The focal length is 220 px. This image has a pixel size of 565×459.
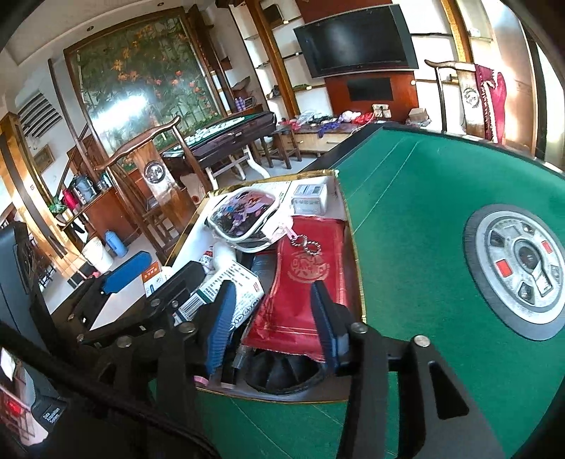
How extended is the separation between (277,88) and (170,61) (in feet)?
5.13

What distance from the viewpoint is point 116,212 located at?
2.10 m

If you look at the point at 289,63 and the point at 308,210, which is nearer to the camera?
the point at 308,210

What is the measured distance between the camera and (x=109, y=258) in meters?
2.02

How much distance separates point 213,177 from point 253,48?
1.99 m

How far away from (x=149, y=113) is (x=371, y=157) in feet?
9.38

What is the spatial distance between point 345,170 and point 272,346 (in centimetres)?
36.1

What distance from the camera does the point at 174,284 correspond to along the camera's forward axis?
0.411ft

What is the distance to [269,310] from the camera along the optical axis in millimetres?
156

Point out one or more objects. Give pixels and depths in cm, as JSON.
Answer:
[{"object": "green felt table", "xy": [423, 198], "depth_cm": 26.9}, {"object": "red pouch", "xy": [303, 282], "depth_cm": 16.9}, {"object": "small white box", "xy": [309, 199], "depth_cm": 29.0}]

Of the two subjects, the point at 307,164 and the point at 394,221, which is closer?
the point at 394,221

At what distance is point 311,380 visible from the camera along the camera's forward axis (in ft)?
0.43

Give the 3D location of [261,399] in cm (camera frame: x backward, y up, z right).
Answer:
(-11.8, -11.5, -0.7)

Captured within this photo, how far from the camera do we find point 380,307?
0.590ft

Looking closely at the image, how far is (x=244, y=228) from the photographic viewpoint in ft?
0.66

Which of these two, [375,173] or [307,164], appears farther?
[307,164]

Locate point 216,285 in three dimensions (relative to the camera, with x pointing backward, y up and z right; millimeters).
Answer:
(-161, -41, -42)

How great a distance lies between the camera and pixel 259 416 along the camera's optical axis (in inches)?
5.31
